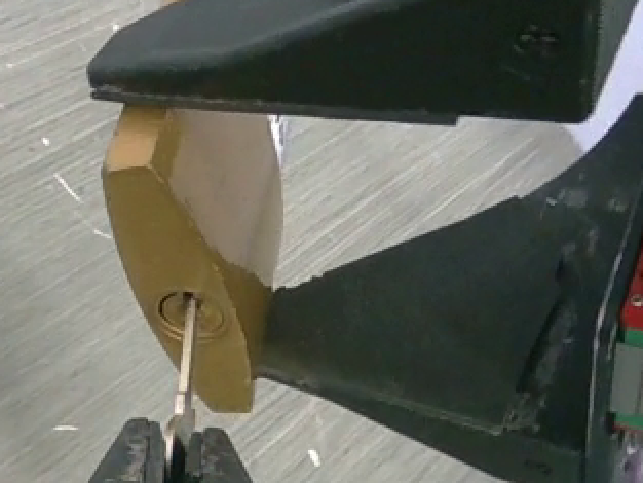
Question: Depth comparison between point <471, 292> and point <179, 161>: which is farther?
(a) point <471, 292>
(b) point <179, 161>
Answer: (a) point <471, 292>

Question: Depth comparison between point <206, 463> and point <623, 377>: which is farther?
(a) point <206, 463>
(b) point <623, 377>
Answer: (b) point <623, 377>

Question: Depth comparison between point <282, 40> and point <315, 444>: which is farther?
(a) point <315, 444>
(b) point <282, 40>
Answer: (a) point <315, 444>

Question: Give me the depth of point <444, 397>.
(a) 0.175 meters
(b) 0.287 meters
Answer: (a) 0.175 meters

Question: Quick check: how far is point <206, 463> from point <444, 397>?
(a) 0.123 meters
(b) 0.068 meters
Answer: (b) 0.068 meters

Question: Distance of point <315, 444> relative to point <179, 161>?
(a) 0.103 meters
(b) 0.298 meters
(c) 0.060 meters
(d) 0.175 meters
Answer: (b) 0.298 meters

